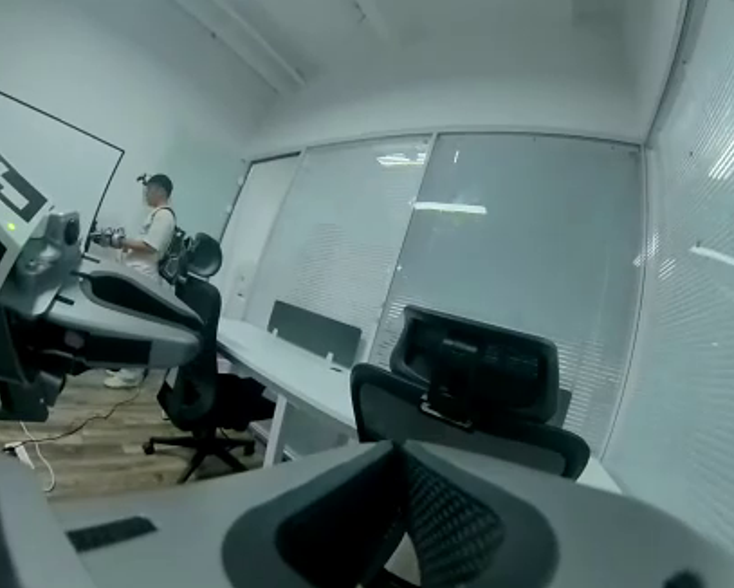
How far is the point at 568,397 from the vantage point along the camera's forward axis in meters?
0.97

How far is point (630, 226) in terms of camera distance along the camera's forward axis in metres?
0.98

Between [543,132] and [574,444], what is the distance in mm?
1732

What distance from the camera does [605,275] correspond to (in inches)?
39.94

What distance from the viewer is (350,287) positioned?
1.73 meters

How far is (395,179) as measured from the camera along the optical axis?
177.9 cm

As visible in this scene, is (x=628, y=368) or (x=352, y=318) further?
(x=352, y=318)

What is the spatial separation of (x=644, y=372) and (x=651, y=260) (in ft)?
1.72

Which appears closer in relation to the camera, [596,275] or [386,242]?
[596,275]

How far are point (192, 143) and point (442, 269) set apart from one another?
283.2 cm

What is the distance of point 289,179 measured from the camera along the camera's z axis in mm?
2416

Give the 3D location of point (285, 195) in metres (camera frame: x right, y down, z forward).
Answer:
(-0.727, -0.871, 2.345)

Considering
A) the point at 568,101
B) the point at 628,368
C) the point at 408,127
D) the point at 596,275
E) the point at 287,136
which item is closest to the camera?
the point at 628,368

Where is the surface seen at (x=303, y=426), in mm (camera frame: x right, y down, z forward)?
(-446, 898, 1737)

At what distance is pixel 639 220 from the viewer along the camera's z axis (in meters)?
0.96

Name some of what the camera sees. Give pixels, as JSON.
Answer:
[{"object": "headrest", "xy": [482, 363]}]

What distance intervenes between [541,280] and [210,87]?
11.792 ft

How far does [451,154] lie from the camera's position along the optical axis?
161.4 cm
